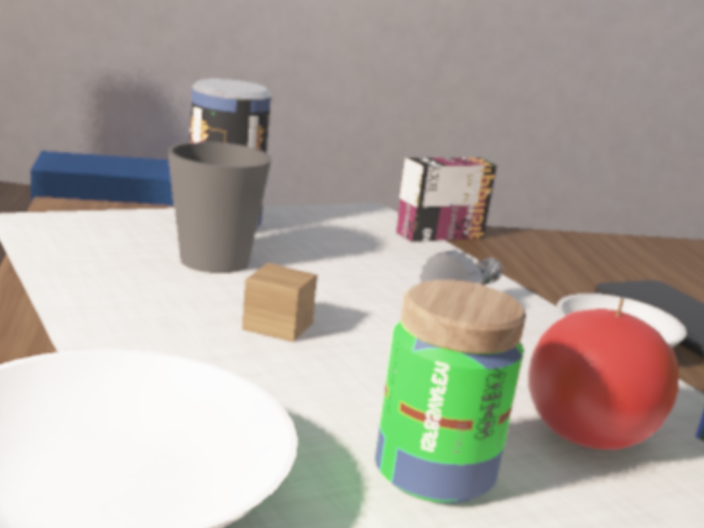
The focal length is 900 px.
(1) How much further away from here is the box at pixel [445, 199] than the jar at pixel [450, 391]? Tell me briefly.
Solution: About 42.5 cm.
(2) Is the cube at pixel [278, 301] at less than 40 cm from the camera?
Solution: nope
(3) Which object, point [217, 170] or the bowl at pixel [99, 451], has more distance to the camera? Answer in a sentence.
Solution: It would be point [217, 170].
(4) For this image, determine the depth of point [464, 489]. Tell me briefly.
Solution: Approximately 42.6 cm.
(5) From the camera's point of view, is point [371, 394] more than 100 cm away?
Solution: nope
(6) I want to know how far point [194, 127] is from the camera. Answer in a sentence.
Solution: That's 76.9 cm.
